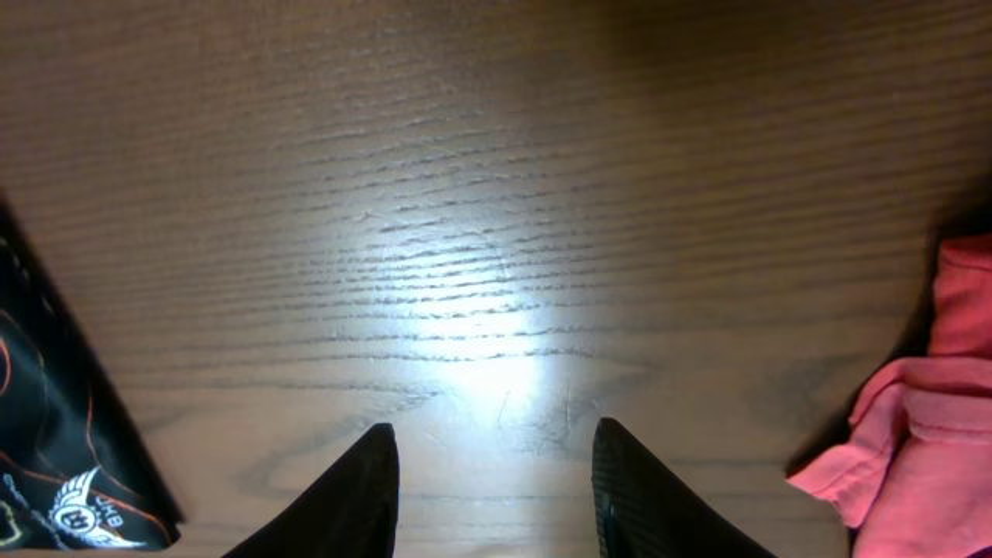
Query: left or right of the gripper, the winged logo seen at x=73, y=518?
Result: Left.
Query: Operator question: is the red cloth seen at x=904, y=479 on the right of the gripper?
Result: Yes.
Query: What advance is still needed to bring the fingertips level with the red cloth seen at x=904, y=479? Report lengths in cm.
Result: Approx. 6.8 centimeters.
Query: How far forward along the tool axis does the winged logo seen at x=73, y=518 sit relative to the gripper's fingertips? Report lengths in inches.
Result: Approx. 3.8 inches.
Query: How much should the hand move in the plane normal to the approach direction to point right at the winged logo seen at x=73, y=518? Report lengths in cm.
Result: 20.0 centimeters to the left, 13.3 centimeters down.
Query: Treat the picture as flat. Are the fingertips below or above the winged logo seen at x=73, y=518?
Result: Above.
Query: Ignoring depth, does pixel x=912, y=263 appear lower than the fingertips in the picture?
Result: No.
